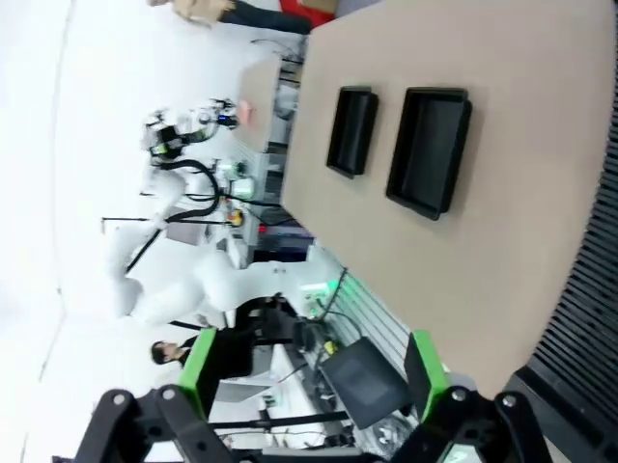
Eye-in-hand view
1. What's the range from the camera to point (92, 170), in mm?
2834 mm
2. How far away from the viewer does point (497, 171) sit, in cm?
39 cm
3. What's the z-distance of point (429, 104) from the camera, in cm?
51 cm
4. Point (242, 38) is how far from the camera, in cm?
310 cm
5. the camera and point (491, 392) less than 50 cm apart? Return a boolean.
true
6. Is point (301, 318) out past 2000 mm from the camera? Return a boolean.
false
